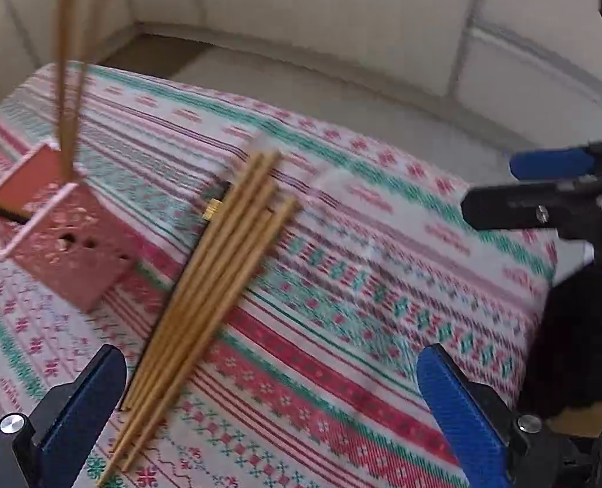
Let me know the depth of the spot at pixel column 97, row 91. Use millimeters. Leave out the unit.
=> 407
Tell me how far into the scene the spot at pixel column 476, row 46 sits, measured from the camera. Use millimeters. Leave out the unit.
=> 586
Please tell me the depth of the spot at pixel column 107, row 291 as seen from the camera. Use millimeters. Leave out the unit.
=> 248
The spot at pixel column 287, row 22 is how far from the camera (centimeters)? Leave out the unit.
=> 80.0
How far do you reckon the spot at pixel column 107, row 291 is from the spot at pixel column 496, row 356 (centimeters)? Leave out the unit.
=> 29.4
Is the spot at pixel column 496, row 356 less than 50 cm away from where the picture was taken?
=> Yes
